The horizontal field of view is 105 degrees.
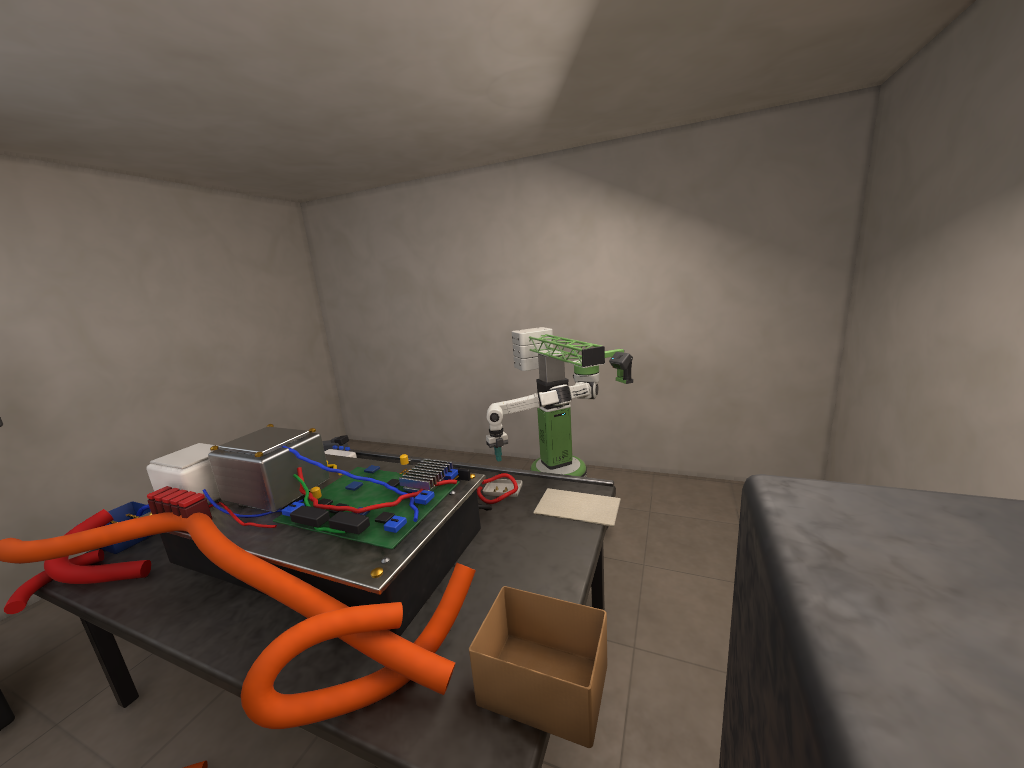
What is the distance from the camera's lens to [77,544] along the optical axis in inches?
52.48

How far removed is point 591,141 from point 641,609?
319.8 centimetres

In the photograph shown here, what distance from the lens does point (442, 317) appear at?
3.976 metres

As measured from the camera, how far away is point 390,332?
4.270 meters

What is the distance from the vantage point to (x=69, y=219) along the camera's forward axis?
2.655m

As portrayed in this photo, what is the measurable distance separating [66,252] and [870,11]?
182.87 inches

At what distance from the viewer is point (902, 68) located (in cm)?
216.0

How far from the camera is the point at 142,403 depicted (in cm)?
304.8

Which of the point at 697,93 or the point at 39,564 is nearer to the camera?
the point at 697,93

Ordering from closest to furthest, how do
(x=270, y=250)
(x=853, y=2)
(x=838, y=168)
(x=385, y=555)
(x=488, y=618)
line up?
(x=488, y=618)
(x=385, y=555)
(x=853, y=2)
(x=838, y=168)
(x=270, y=250)

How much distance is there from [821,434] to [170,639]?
153.40 inches

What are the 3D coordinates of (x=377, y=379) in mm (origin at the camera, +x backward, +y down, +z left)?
(-4518, -52, 1541)

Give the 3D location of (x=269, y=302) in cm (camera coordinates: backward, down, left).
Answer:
(-397.4, -82.1, 244.4)

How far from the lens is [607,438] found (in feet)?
12.014

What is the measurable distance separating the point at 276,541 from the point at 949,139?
127.09 inches

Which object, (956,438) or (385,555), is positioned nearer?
(385,555)

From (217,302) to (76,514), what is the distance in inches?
73.02

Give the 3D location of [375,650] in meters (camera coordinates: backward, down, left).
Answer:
(-1.030, 0.696, 0.357)

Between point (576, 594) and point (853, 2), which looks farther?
point (853, 2)

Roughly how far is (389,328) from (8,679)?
10.924 ft

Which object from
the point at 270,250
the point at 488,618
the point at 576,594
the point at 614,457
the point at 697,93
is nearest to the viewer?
the point at 488,618

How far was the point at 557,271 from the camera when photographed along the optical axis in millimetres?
3422

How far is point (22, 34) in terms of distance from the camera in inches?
54.61
